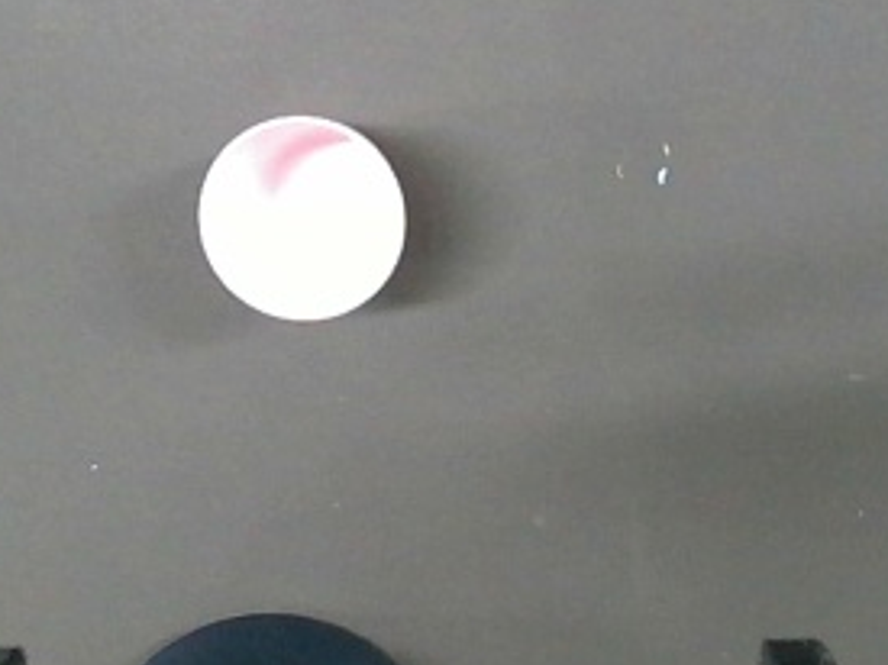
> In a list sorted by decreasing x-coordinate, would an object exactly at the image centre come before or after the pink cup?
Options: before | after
before
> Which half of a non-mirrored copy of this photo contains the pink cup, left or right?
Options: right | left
left
